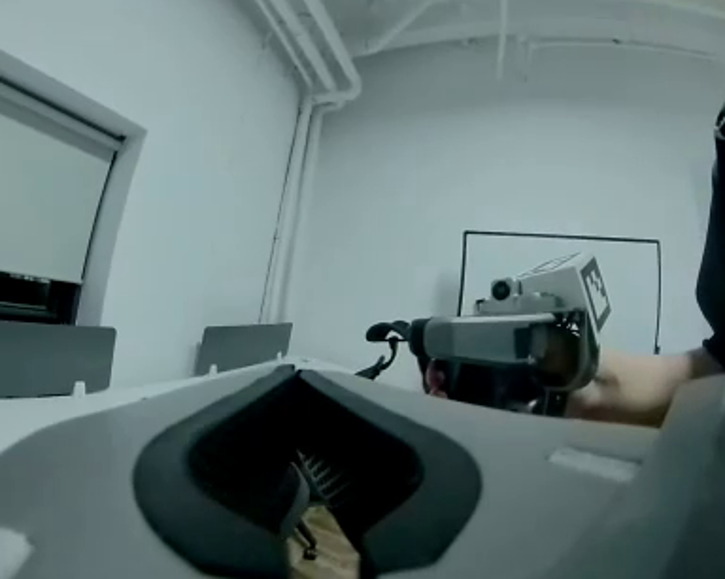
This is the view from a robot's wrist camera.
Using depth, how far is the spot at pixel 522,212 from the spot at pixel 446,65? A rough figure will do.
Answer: Somewhere around 5 feet.
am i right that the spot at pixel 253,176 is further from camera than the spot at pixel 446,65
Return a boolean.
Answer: false
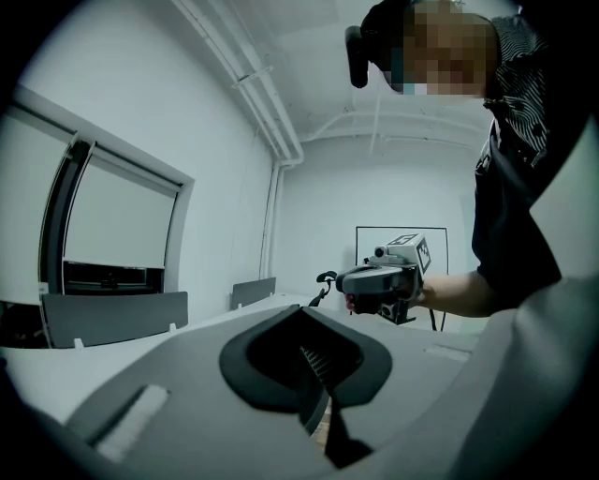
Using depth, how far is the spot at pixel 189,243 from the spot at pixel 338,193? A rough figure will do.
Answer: Somewhere around 7 feet.
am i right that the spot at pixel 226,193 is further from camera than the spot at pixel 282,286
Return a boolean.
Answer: false
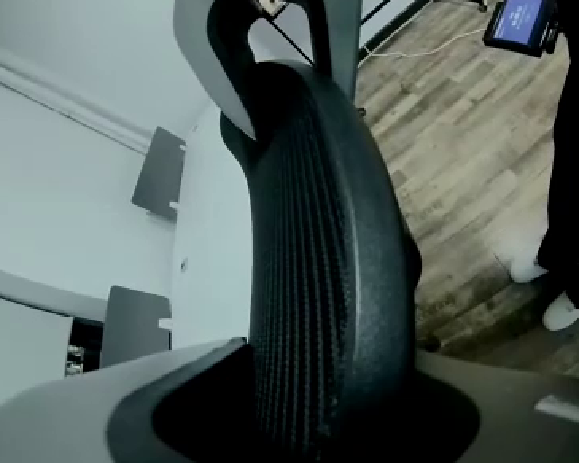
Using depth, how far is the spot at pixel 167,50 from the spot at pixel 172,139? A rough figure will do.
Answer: Somewhere around 2 feet.
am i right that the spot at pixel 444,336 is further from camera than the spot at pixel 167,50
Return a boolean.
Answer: false
